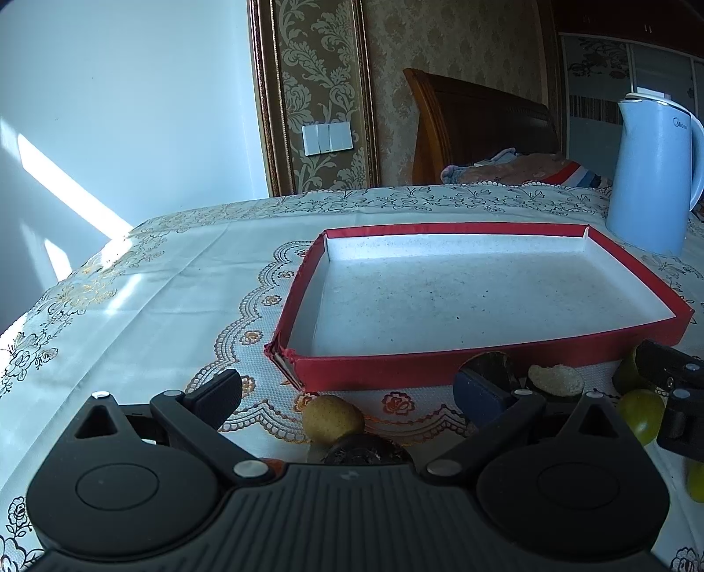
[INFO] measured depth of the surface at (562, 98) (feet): 7.5
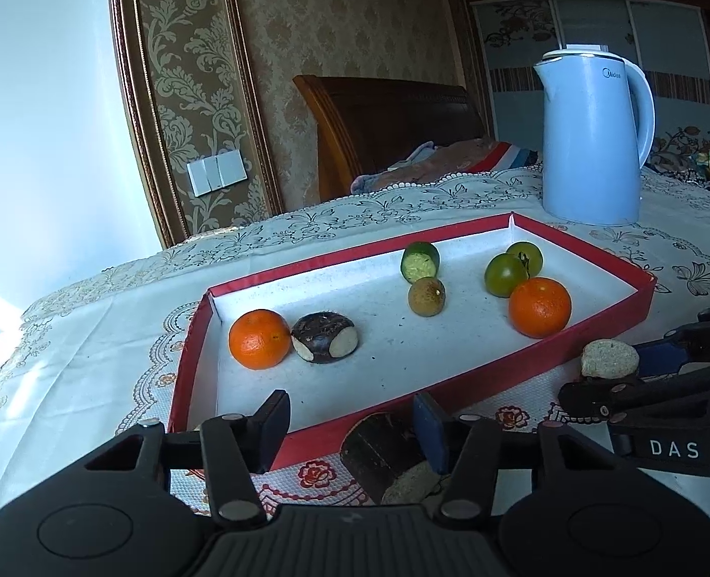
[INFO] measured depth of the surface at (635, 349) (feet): 0.5
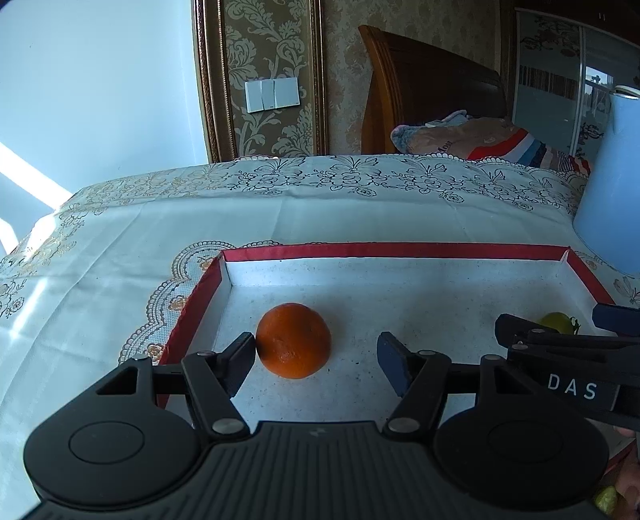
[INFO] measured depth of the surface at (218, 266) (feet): 0.7
